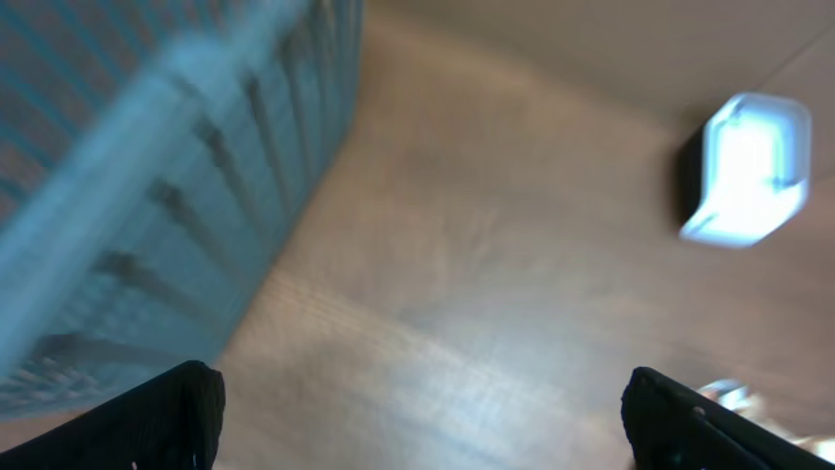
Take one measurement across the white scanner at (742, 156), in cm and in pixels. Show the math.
Actual size ≈ 16.3 cm
Endpoints: (740, 246), (745, 93)
Size in pixels = √((745 - 740)² + (246 - 93)²) = 153 px
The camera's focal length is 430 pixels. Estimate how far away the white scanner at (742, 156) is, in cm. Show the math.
Distance = focal length · actual size / size in pixels = 430 · 16.3 / 153 = 45.8 cm
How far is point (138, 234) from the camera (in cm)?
18.2
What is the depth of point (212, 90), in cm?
17.8
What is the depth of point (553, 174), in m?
0.488
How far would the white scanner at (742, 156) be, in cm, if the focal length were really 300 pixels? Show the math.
Distance = focal length · actual size / size in pixels = 300 · 16.3 / 153 = 32.0 cm
